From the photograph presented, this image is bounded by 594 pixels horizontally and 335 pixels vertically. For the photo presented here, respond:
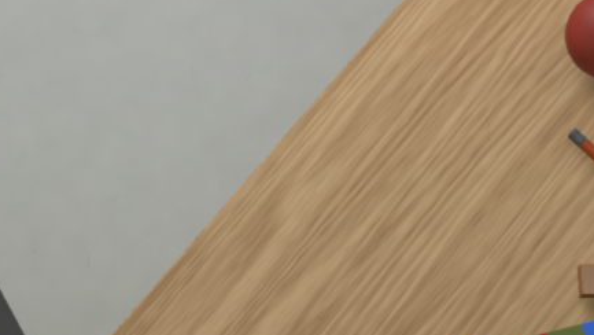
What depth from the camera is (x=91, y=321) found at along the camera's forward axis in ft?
6.311

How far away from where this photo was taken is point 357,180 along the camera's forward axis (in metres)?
1.091

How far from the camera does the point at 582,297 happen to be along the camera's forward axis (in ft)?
3.464

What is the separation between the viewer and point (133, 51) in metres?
2.039

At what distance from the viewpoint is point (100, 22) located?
205.4cm

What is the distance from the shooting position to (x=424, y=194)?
1086 mm
